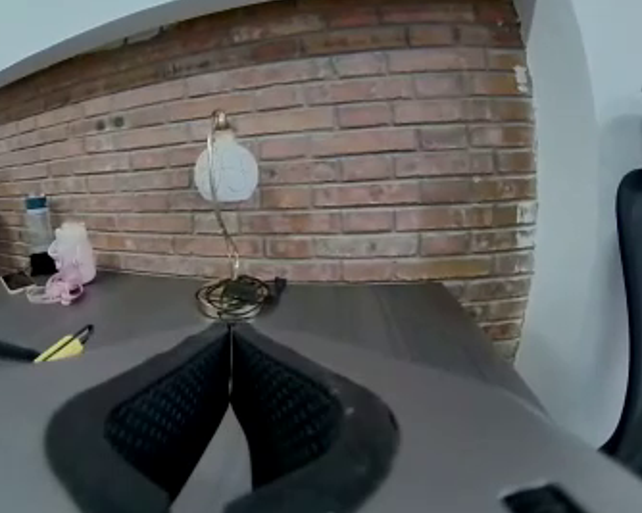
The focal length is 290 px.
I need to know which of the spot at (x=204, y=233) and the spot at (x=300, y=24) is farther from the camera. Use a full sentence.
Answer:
Given the spot at (x=204, y=233) and the spot at (x=300, y=24), the farther one from the lens is the spot at (x=204, y=233).
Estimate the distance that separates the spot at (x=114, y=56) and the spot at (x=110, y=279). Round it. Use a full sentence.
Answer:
Taking depth into account, the spot at (x=114, y=56) and the spot at (x=110, y=279) are 64 centimeters apart.
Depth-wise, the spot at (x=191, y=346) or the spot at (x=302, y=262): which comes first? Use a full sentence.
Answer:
Between the spot at (x=191, y=346) and the spot at (x=302, y=262), the one that comes first in depth is the spot at (x=191, y=346).
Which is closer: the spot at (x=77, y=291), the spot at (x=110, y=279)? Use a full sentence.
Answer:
The nearer to the camera, of the spot at (x=77, y=291) and the spot at (x=110, y=279), is the spot at (x=77, y=291).
